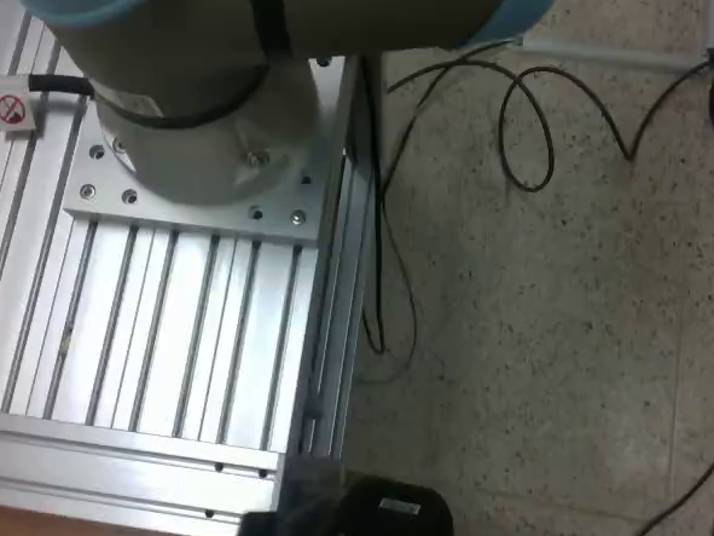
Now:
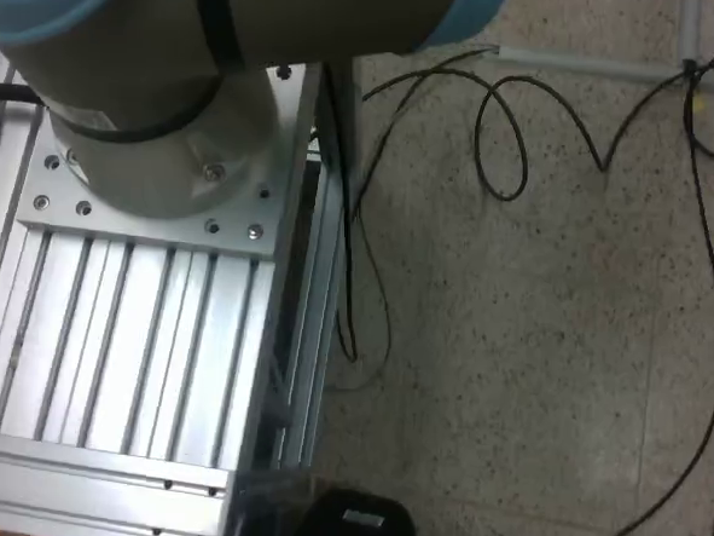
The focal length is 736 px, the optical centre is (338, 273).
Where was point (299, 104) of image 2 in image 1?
[338, 94]
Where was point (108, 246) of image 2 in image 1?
[153, 234]
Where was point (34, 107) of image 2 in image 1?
[77, 97]
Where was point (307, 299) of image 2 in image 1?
[334, 292]
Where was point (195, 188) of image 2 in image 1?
[239, 174]
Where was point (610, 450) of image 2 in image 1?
[640, 440]
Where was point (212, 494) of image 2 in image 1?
[262, 476]
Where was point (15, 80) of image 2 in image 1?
[58, 70]
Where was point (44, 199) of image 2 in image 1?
[90, 187]
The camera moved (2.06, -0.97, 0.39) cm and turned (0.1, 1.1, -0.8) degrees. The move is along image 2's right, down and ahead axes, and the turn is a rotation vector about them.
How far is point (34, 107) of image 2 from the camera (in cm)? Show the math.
Match in image 1: (77, 97)
Lens distortion: small
With the camera's turn undone = (77, 97) rotated by (-0.1, -1.1, 0.8) degrees = (64, 93)
Parallax in x = 64 - 34 = 30 px
Pixels from centre = 64 - 338 = -274 px
Depth = (focal length · move right - pixels from centre · move ahead) / parallax = (736 · 2.06 - (-274) · 0.39) / 30 = (1516.16 - (-106.86)) / 30 = 1623.02 / 30 = 54.1 cm
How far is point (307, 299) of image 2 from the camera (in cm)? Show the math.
Match in image 1: (334, 292)
Lens distortion: small
With the camera's turn undone = (334, 292) rotated by (-0.1, -1.1, 0.8) degrees = (320, 293)
Parallax in x = 320 - 307 = 13 px
Pixels from centre = 320 - 338 = -18 px
Depth = (focal length · move right - pixels from centre · move ahead) / parallax = (736 · 2.06 - (-18) · 0.39) / 13 = (1516.16 - (-7.02)) / 13 = 1523.18 / 13 = 117.2 cm
